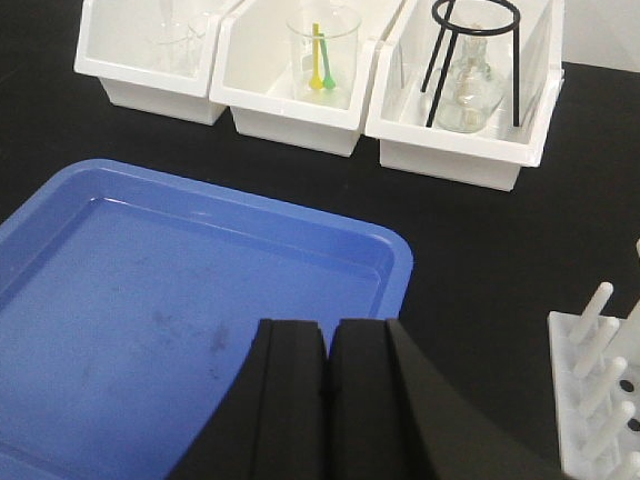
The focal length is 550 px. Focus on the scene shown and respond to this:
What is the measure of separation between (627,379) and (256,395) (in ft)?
1.21

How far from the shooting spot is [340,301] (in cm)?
43.5

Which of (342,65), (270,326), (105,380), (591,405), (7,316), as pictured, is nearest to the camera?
(270,326)

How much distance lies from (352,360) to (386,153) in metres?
0.45

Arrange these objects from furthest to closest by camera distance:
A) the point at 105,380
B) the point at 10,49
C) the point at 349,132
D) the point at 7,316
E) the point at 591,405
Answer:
the point at 10,49
the point at 349,132
the point at 7,316
the point at 105,380
the point at 591,405

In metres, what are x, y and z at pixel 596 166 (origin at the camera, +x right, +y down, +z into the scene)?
(0.274, -0.073, 0.542)

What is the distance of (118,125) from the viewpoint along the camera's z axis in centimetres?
60.1

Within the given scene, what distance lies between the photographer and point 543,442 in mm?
364

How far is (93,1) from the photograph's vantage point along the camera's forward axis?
1.845ft

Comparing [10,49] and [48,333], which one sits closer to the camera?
[48,333]

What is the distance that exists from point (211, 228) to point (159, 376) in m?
0.14

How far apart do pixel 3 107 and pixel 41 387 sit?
0.38 metres

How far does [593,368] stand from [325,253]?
0.22 meters

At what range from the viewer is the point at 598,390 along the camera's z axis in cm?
35.6

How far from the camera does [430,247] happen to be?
475 millimetres

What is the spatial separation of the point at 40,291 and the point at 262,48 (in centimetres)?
32.6

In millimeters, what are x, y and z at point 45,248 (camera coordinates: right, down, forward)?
(-231, 7, 473)

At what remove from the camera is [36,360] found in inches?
15.94

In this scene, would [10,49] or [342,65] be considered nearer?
[342,65]

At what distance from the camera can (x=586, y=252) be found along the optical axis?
18.45 inches

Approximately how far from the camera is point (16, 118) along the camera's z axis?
2.012ft

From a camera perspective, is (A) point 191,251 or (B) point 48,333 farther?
(A) point 191,251

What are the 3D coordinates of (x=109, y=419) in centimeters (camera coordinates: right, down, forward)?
(-13.8, 11.8, 37.4)
